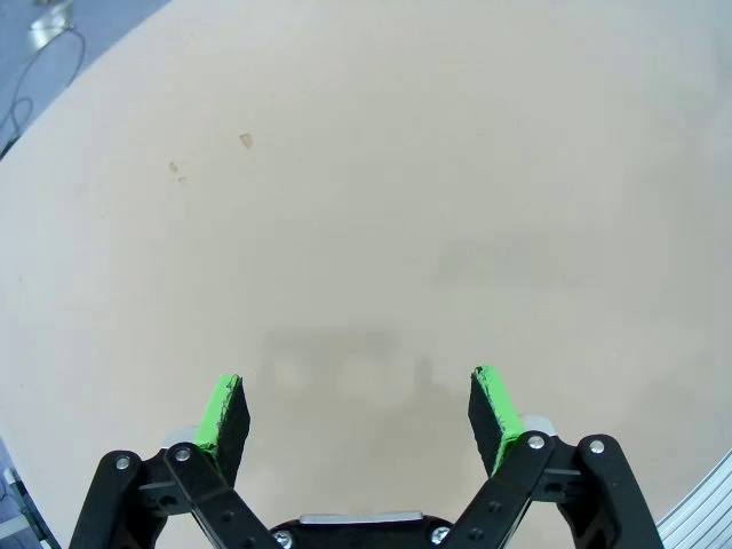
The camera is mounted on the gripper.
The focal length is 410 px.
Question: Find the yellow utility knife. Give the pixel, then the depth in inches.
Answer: Not found.

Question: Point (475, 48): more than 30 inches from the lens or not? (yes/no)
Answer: No.

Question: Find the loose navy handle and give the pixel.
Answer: Can't see any loose navy handle.

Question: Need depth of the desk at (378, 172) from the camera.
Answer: Roughly 10.6 inches.

